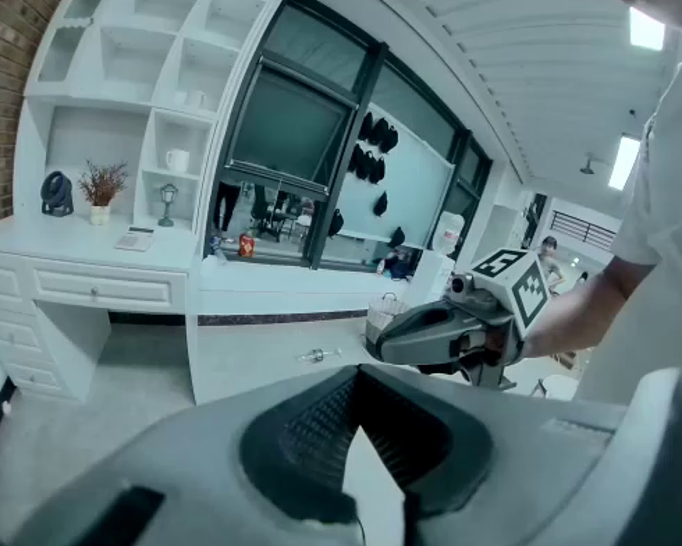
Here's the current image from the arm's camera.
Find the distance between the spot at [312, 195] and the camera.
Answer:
1671 millimetres
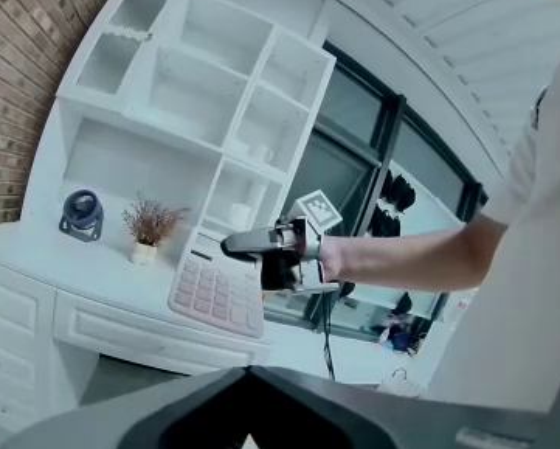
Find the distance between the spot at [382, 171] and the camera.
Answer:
1908 millimetres
